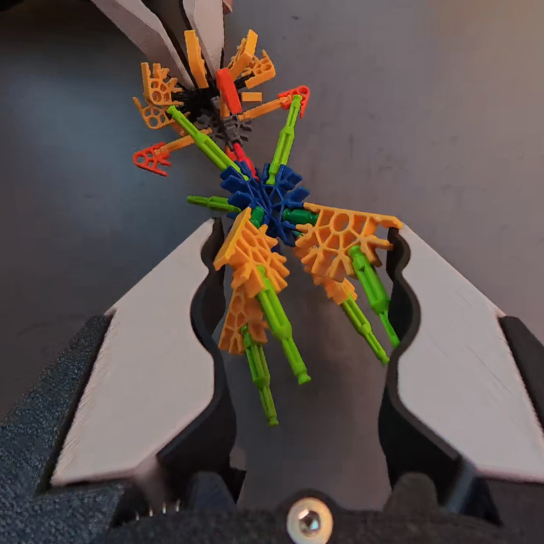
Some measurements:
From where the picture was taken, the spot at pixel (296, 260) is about 7.4 in away.
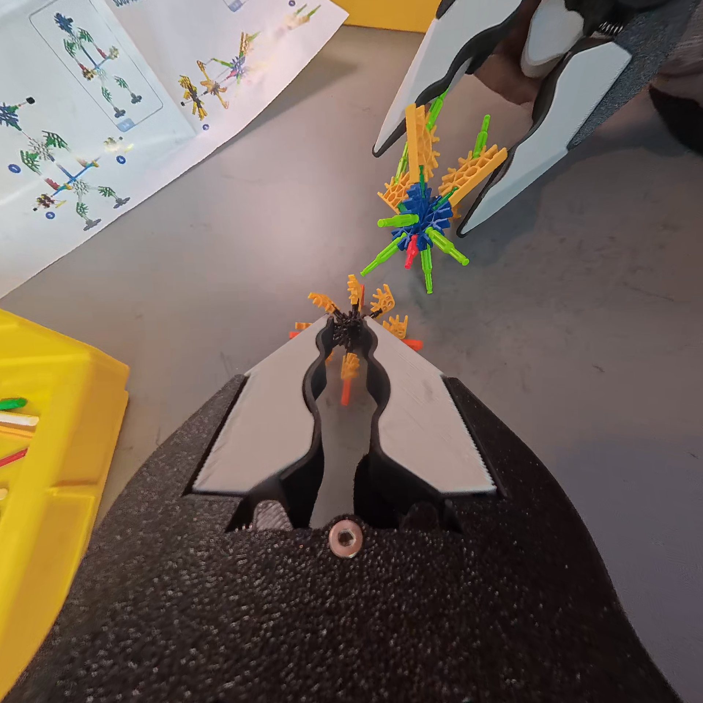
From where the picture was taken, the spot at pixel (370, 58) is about 12.5 in away.
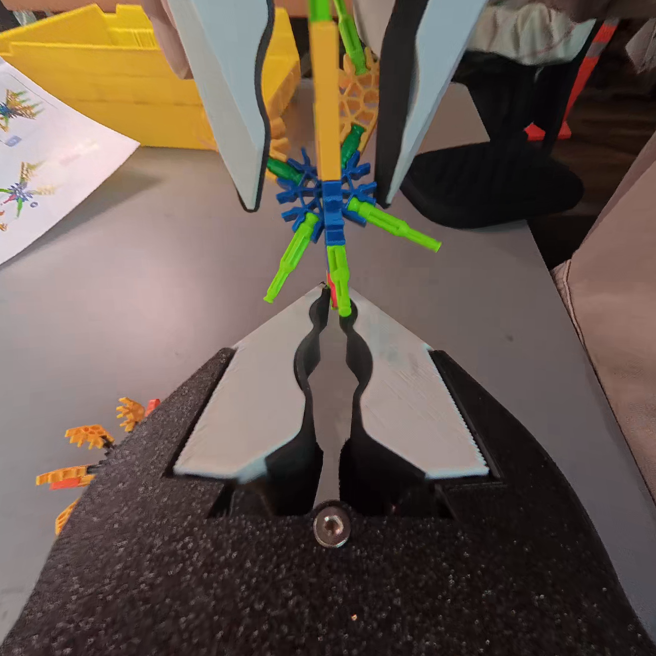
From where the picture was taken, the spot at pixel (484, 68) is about 29.7 in away.
